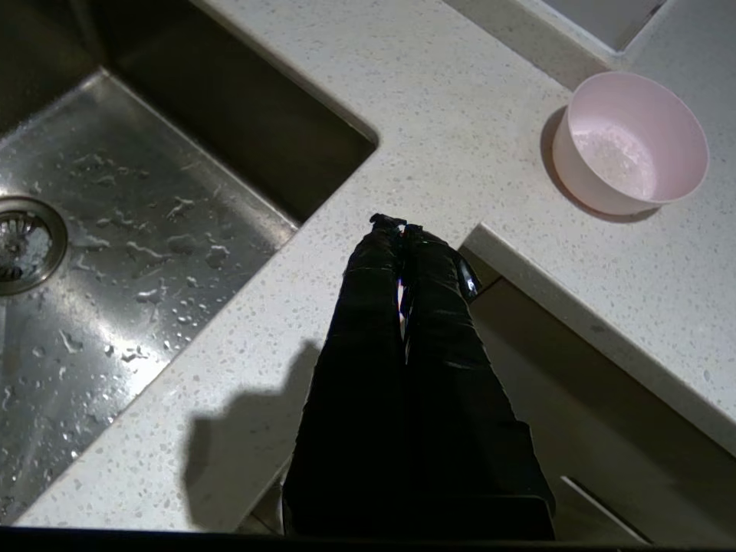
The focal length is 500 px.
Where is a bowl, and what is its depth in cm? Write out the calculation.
Position in the image: (628, 146)
Opposite edges: (604, 213), (660, 85)
Size in the image = √((660 − 604)² + (213 − 85)²) = 140 px
Physical size ≈ 12.0 cm
Depth = focal length × physical size ÷ size in the image = 500 × 12.0 ÷ 140 = 42.9 cm
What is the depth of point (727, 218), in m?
0.46
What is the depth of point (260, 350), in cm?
33.9
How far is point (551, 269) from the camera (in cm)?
39.9
